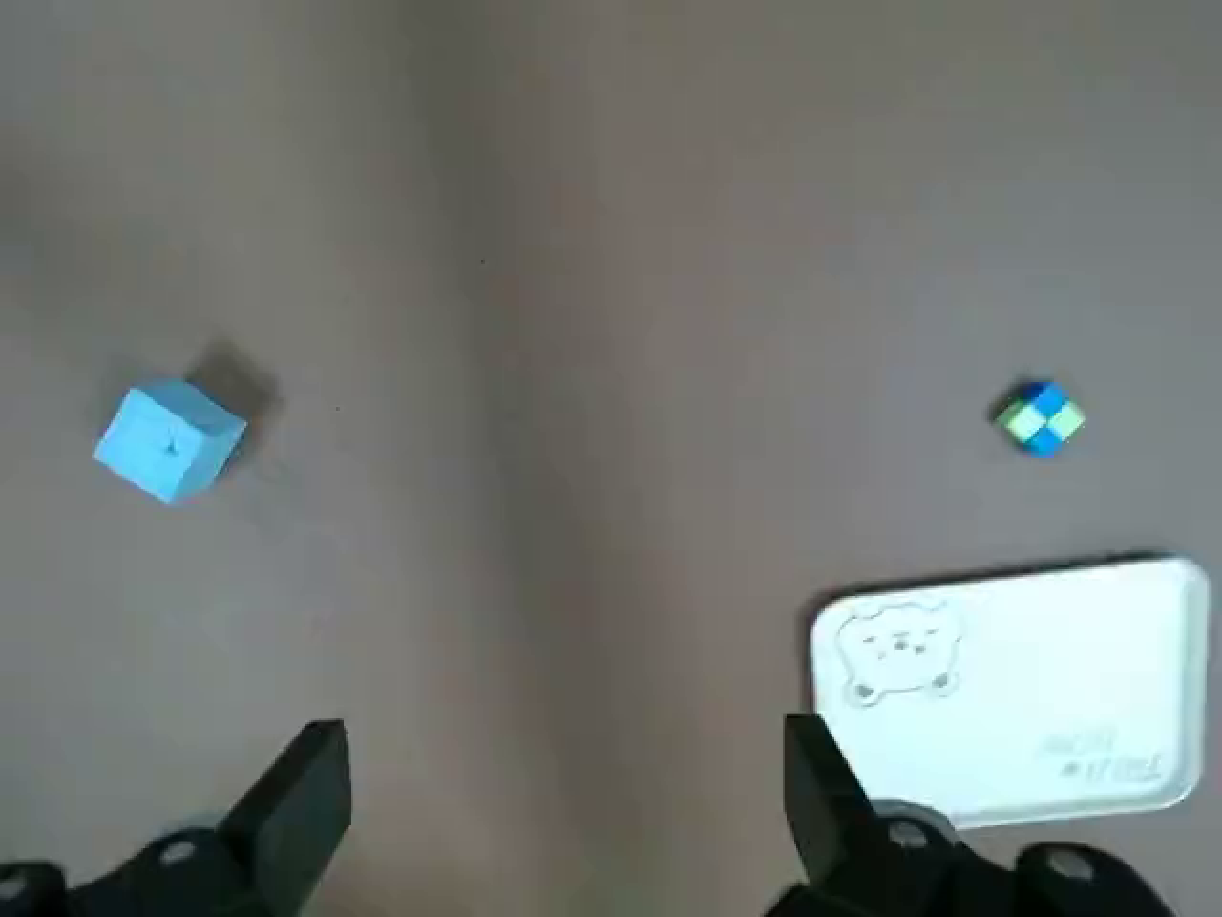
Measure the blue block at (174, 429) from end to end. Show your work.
Real span ≈ 7.8 cm
Edges: (140, 488), (198, 391)
Span in pixels = sqrt((198 - 140)^2 + (488 - 391)^2) = 113 px
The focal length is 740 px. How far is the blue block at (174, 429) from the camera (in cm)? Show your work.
Distance from the camera = focal length * real span / span in pixels = 740 * 7.8 / 113 = 51.1 cm
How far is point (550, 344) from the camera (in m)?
0.531
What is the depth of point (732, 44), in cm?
48.5
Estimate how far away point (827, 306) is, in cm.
52.4
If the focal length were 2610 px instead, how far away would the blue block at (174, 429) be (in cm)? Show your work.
Distance from the camera = focal length * real span / span in pixels = 2610 * 7.8 / 113 = 180.2 cm
